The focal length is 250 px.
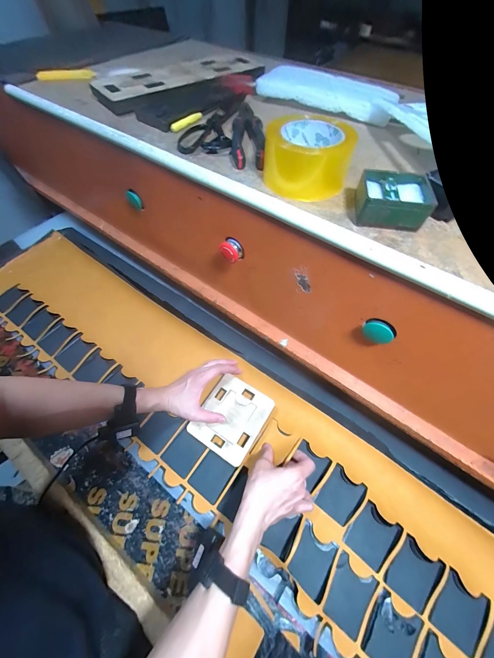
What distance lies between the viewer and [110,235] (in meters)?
0.686

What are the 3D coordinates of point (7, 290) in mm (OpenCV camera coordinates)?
(-658, -106, 688)

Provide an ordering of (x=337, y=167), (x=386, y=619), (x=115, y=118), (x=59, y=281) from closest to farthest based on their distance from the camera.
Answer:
1. (x=337, y=167)
2. (x=386, y=619)
3. (x=115, y=118)
4. (x=59, y=281)

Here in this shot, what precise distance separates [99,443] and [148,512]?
171mm

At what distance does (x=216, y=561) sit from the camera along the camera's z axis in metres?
0.331

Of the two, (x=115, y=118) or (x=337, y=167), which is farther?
(x=115, y=118)

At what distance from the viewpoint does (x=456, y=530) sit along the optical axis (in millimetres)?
423

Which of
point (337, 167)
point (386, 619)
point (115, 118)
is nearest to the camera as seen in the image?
point (337, 167)

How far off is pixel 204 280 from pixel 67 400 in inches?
13.91

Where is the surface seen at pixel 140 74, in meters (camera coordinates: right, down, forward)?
(-0.229, -0.547, 0.538)

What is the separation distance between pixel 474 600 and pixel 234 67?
1.100 m

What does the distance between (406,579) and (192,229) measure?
706 millimetres

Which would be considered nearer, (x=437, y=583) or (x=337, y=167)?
(x=337, y=167)

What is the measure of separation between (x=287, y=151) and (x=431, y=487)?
59.9 centimetres

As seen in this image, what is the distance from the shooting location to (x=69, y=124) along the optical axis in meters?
0.474

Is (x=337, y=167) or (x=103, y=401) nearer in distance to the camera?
(x=337, y=167)

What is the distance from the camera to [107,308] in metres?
0.677

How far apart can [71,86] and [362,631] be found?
3.651 ft

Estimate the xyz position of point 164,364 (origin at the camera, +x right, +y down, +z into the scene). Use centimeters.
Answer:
(-20.0, 8.6, 60.7)

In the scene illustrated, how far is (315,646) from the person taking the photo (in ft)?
1.200

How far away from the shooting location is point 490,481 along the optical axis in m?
0.399

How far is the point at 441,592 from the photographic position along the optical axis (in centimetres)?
39.5

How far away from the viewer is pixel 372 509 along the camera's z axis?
44.7cm
